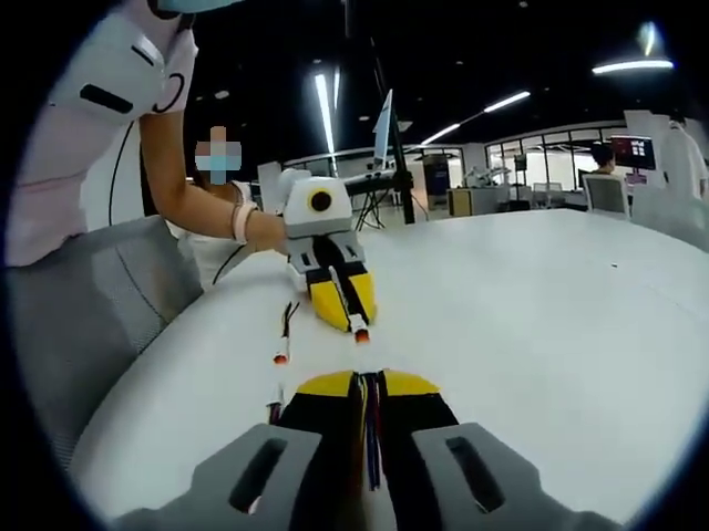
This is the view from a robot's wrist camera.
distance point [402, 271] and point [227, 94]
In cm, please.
336.2 centimetres.
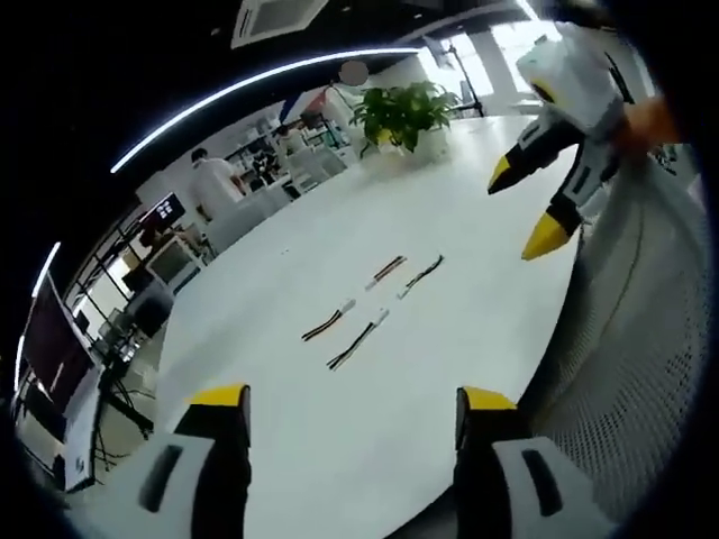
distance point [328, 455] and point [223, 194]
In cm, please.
261.4 centimetres.
